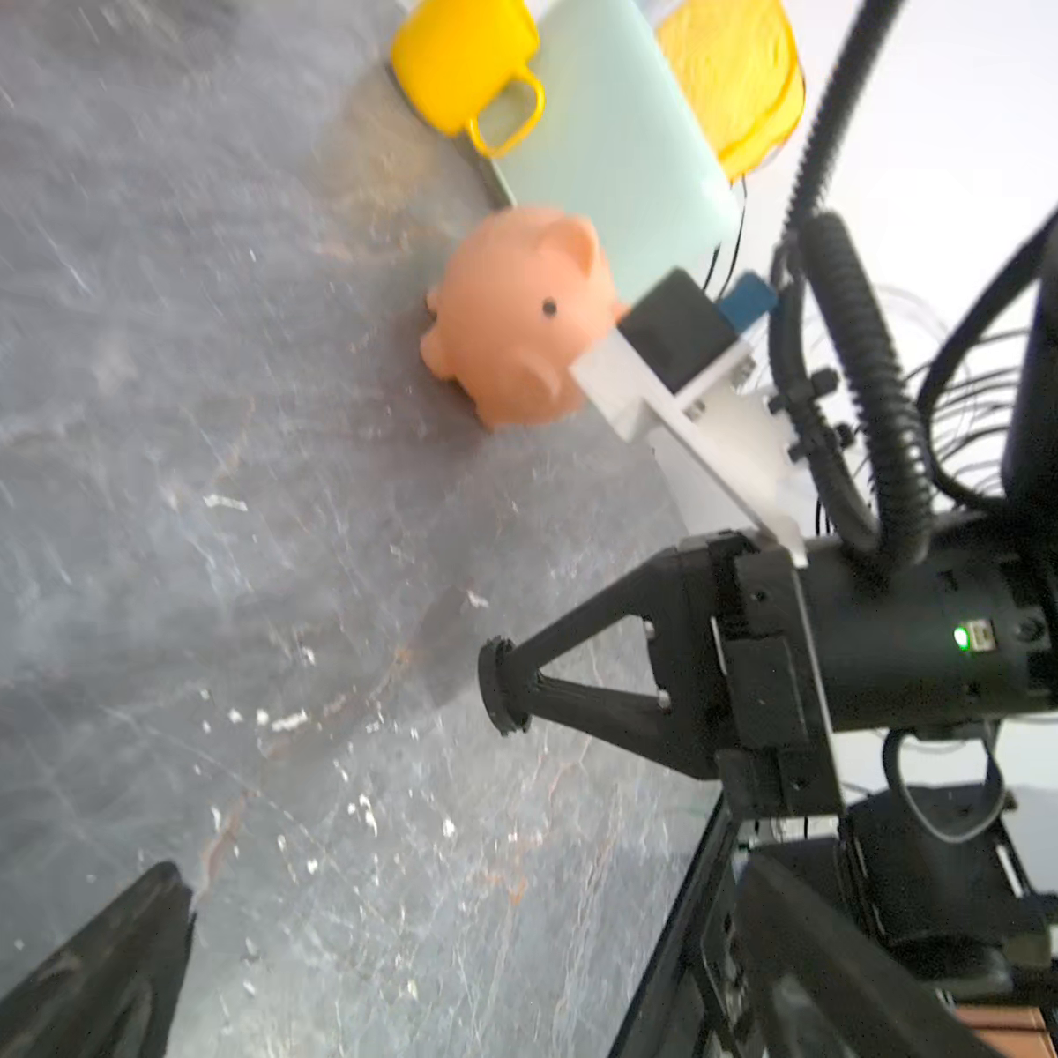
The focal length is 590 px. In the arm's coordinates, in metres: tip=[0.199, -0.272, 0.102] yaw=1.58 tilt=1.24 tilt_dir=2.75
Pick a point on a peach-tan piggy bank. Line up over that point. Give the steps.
Peach-tan piggy bank: at (527, 302)
Where the gripper would land: (166, 903)
Offset right in the picture: about 0.081 m
Offset up in the picture: about 0.244 m
Picture right, in the arm's axes = (cos(yaw), sin(yaw)) = (cos(1.58), sin(1.58)) = (-0.009, 1.000)
Picture up, in the arm's axes = (-sin(yaw), cos(yaw)) = (-1.000, -0.009)
Move = offset right * picture right + offset up * picture up = 0.081 * (-0.009, 1.000) + 0.244 * (-1.000, -0.009) = (-0.245, 0.079) m
Target = tip + move = (0.199, -0.272) + (-0.245, 0.079) = (-0.046, -0.193) m
Length of the move = sqrt((-0.245)^2 + 0.079^2) = 0.257 m
Lined up to begin with (within 0.02 m)? 0.257 >= 0.02, so no
